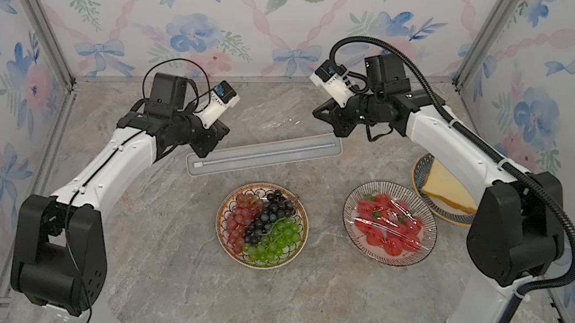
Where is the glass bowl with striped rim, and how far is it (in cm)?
(390, 210), 95.4 cm
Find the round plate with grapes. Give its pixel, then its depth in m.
(258, 221), 0.904 m
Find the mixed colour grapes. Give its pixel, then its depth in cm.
(257, 221), 90.2 cm
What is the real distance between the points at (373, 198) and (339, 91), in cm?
30.3
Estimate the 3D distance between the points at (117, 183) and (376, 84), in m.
0.479
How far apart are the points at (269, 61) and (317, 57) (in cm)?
14.1
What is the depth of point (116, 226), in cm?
94.4
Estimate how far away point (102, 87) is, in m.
1.220
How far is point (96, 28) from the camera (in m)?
1.133
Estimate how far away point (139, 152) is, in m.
0.594
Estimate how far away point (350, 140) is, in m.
1.100
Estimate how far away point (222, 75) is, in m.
1.249
